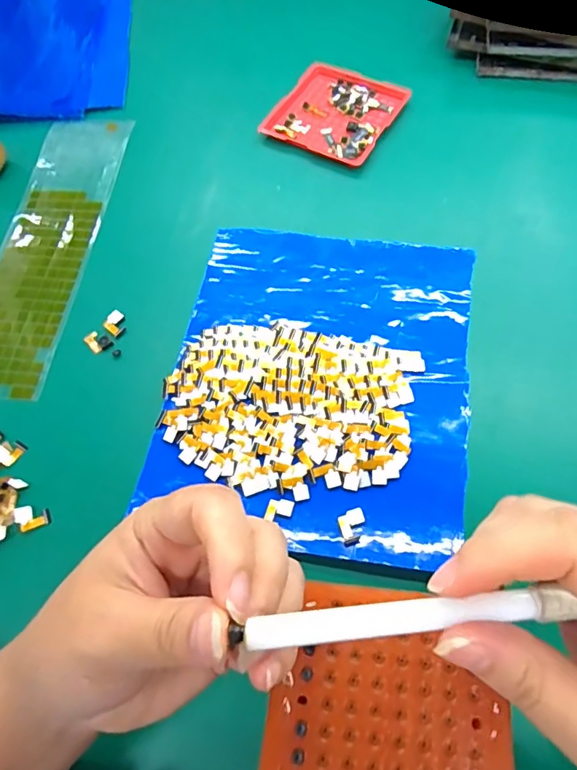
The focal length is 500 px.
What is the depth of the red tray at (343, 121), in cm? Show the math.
Edges: (258, 130), (410, 91)
Real size ≈ 13.9 cm
Size in pixels = sqrt((410 - 258)^2 + (130 - 91)^2) = 157 px
Depth = focal length * real size / size in pixels = 500 * 13.9 / 157 = 44.3 cm
